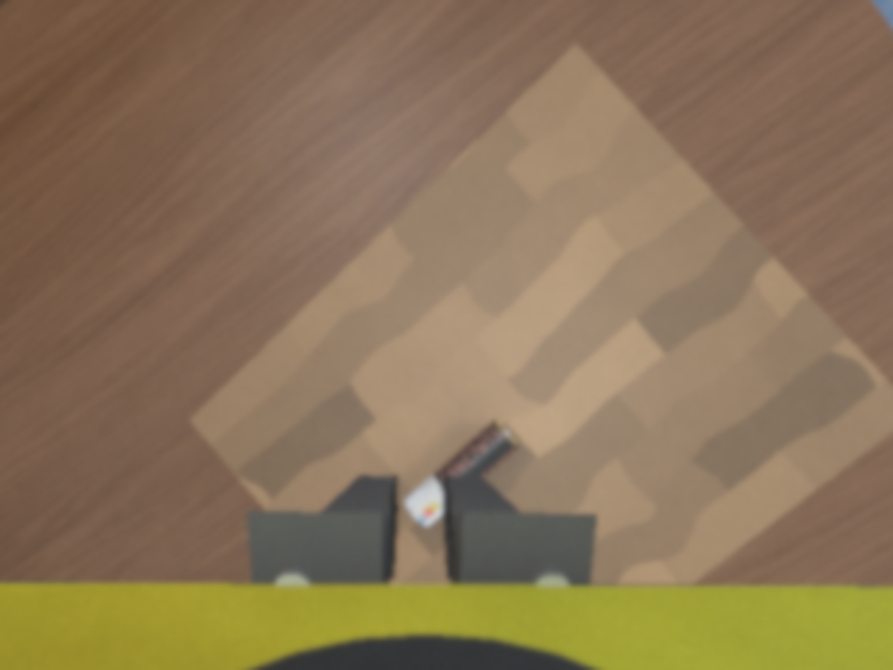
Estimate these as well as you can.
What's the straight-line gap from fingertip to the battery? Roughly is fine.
About 27cm.
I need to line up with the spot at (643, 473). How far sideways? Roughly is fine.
Right 12cm.
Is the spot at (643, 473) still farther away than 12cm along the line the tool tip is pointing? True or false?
True.
